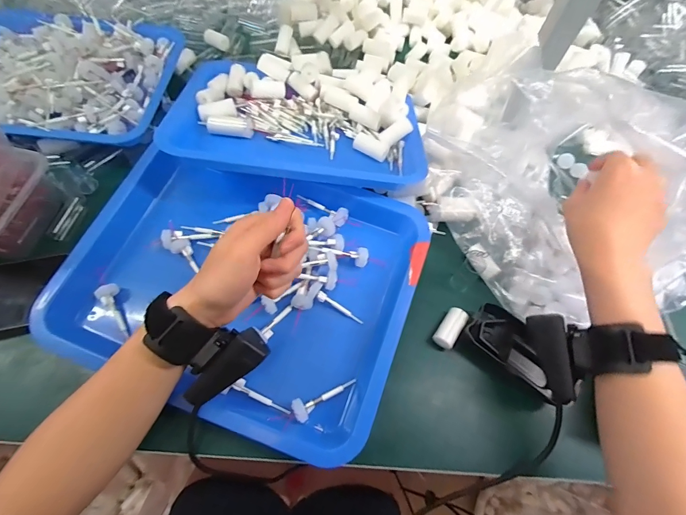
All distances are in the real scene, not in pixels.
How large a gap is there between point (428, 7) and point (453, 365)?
1.931 feet

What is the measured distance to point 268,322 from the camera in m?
0.353

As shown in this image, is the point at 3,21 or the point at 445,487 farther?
the point at 445,487

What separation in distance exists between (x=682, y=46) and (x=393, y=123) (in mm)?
515

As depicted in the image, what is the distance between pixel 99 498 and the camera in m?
0.675

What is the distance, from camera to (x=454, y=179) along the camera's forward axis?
45.1 cm

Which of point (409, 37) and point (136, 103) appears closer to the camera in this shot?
point (136, 103)

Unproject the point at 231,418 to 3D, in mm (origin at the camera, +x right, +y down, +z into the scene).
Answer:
(-99, 144, 316)

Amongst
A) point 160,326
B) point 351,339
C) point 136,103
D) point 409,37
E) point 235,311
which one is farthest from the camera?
point 409,37

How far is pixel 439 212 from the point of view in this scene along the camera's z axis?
0.416 m

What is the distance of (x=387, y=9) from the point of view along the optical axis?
60.5 cm

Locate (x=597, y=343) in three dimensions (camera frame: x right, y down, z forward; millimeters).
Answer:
(197, 67, 274)

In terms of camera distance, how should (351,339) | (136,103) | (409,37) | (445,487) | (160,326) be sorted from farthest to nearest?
(445,487) > (409,37) > (136,103) > (351,339) > (160,326)

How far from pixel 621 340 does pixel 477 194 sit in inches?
7.89

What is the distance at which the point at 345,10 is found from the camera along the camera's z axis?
555mm

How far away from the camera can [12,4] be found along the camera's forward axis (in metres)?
0.540

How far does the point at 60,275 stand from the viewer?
1.129 ft

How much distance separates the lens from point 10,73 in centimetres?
41.3

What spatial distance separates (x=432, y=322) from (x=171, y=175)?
1.138 feet

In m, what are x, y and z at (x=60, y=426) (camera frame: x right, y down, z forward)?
(-0.206, 0.123, 0.257)

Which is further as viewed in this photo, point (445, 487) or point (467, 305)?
point (445, 487)

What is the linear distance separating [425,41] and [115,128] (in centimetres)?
48.9

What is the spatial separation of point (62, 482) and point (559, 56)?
0.608m
